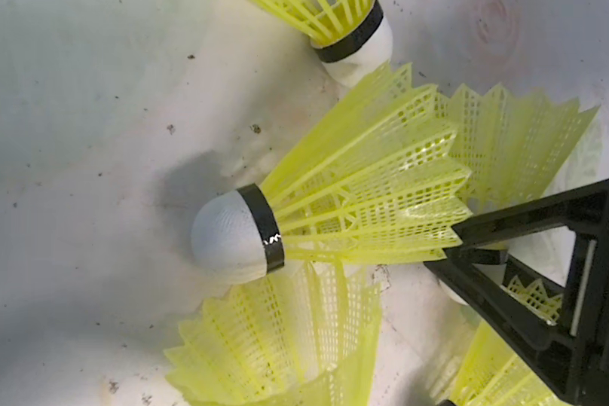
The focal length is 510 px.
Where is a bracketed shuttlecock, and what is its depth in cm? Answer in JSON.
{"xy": [313, 319], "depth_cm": 17.9}
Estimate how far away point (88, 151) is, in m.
0.147
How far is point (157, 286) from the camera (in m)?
0.157
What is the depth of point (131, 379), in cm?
15.2
